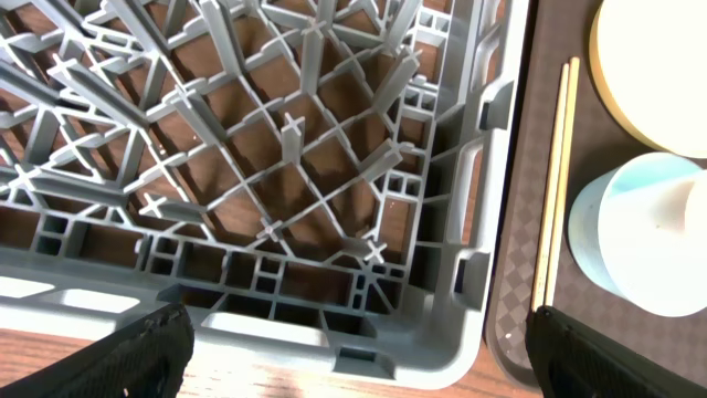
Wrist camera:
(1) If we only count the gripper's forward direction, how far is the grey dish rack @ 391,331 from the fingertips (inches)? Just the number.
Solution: 3.6
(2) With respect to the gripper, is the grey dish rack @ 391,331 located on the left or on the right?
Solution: right
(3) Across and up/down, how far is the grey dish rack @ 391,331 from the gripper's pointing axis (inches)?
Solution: right 0.9, down 3.8
